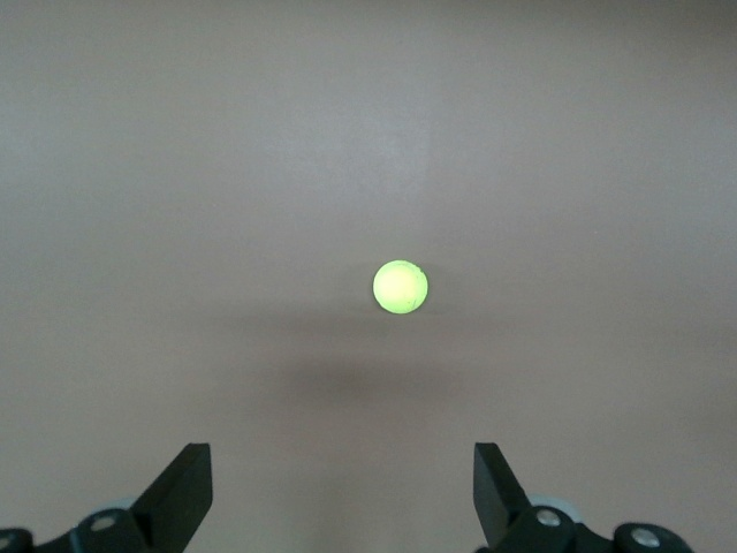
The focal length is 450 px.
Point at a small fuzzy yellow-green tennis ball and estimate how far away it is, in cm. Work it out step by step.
Location: (400, 281)
Edges: (373, 287), (427, 287)
Size in the image = 427 − 373 = 54 px
True size ≈ 6.5 cm
Distance from the camera = focal length × true size ÷ size in the image = 450 × 6.5 ÷ 54 = 54.2 cm
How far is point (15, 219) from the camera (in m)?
0.561
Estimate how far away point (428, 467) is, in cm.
60.9
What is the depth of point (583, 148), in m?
0.549
